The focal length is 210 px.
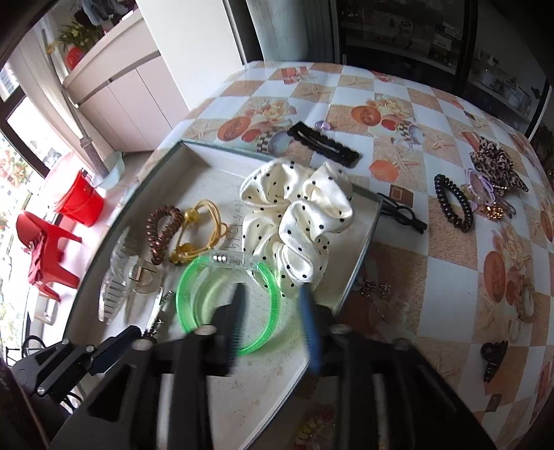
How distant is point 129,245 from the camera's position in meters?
0.17

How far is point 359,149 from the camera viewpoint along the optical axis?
0.666 feet

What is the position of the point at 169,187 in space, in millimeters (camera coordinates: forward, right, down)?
(210, -111, -53)

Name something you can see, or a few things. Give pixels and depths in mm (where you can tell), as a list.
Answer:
- checkered tablecloth (433, 114): 215 mm
- black coil tie (454, 203)
- leopard scrunchie (495, 161)
- black snap clip (324, 144): 208 mm
- green bangle (229, 305)
- pale tray (364, 239)

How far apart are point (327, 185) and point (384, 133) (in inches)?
6.77

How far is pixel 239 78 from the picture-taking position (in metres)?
0.33

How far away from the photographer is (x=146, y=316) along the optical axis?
15.6cm

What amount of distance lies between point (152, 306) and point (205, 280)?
0.191 ft

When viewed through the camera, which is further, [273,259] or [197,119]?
[197,119]

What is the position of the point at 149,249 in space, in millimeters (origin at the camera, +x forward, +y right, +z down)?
(182, -118, 13)

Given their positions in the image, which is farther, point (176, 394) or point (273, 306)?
point (273, 306)

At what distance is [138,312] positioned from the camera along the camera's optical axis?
0.16 metres

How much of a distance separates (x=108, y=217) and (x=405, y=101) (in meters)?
1.52

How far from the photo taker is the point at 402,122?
21.4cm

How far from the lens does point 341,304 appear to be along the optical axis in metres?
0.11

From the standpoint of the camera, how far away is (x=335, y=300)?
0.14 meters

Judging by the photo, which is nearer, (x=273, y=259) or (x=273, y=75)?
(x=273, y=259)

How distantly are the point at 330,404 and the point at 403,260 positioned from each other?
12.4 centimetres
